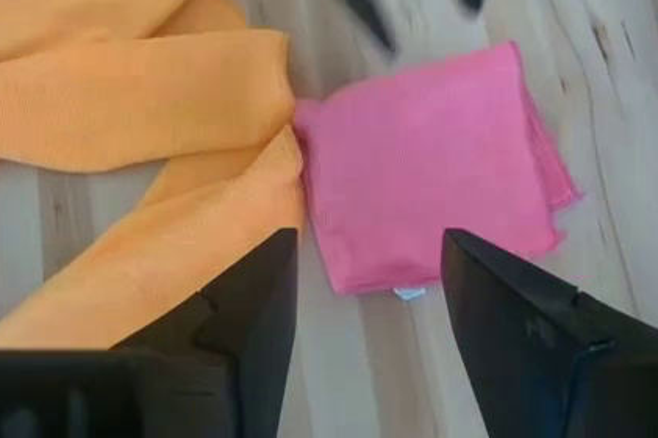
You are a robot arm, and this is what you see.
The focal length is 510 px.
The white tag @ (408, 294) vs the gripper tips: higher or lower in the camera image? In the camera image, the white tag @ (408, 294) appears lower than the gripper tips.
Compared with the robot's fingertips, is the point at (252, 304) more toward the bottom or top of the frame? The point at (252, 304) is nearer the bottom of the frame than the robot's fingertips.
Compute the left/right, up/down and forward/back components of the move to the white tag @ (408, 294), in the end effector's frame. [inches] In gripper coordinates, the offset from the fingertips to the white tag @ (408, 294) is 1.9 inches to the right, 6.1 inches down and 7.8 inches forward.
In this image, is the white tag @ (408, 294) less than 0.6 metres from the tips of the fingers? Yep.
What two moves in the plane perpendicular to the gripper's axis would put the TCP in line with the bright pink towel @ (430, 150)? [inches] You'd move 2.6 inches to the right and 2.6 inches down.
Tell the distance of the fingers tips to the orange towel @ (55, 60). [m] Looks like 0.343 metres.
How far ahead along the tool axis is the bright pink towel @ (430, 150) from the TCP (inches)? 9.7 inches or so.
